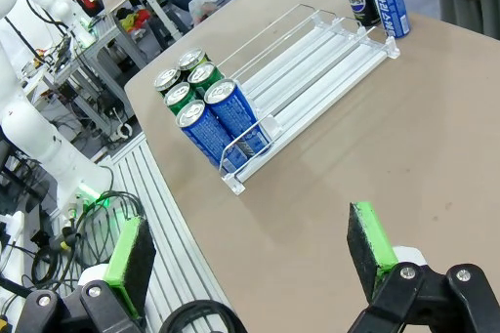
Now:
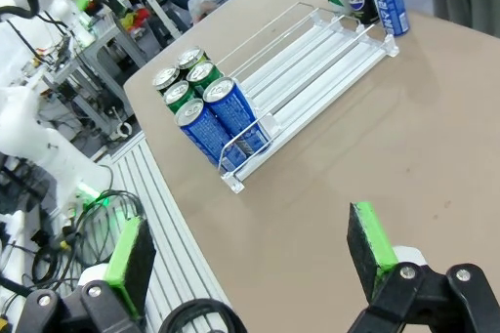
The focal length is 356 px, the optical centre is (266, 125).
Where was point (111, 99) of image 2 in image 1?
[112, 100]
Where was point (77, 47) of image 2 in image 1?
[78, 48]
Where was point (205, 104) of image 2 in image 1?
[206, 105]
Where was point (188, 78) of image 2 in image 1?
[190, 79]
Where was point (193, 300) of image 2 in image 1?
[193, 301]
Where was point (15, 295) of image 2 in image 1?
[14, 296]
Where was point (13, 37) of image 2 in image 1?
[13, 37]
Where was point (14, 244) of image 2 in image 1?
[13, 245]
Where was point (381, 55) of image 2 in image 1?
[382, 57]
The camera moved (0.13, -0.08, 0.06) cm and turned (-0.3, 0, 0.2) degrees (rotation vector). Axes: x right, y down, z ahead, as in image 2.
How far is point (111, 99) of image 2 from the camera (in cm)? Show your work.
Same point in image 1: (112, 100)
Lens distortion: too large to triangulate
Estimated depth ≈ 282.6 cm
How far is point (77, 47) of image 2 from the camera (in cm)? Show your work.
Same point in image 1: (78, 48)
Lens distortion: too large to triangulate
Estimated depth ≈ 224.2 cm
